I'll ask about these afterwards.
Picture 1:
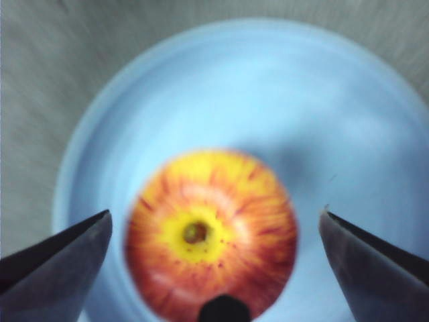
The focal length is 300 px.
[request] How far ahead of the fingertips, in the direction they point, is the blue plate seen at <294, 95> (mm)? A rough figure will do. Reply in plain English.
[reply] Along the tool axis, the blue plate seen at <294, 95> sits beyond the tool tip by 66 millimetres.
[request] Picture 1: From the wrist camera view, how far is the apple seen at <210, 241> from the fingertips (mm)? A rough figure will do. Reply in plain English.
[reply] The apple seen at <210, 241> sits 24 millimetres from the gripper's fingertips.
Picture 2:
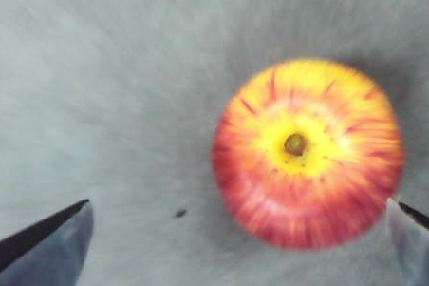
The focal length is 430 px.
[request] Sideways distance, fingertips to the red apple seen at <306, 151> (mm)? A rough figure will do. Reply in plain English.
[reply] Measured left/right from the fingertips, the red apple seen at <306, 151> sits 21 millimetres to the right.
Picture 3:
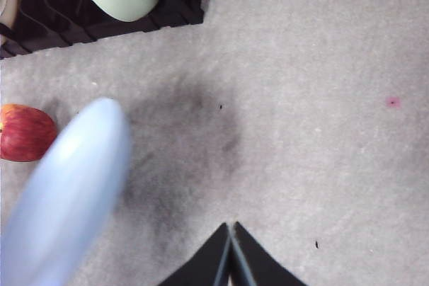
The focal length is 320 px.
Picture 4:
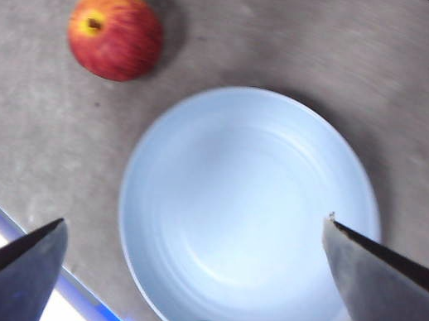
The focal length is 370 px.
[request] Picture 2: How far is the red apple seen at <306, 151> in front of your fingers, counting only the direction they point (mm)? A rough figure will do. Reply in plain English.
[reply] The forward distance from the fingertips along the approach axis to the red apple seen at <306, 151> is 16 millimetres.
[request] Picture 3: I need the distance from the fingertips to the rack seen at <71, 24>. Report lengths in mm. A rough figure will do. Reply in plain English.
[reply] The distance from the fingertips to the rack seen at <71, 24> is 403 millimetres.
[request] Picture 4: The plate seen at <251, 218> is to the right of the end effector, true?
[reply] yep
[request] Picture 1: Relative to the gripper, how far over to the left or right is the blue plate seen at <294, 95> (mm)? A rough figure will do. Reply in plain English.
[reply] To be in line with the blue plate seen at <294, 95>, the fingertips should slide 45 millimetres to the right.
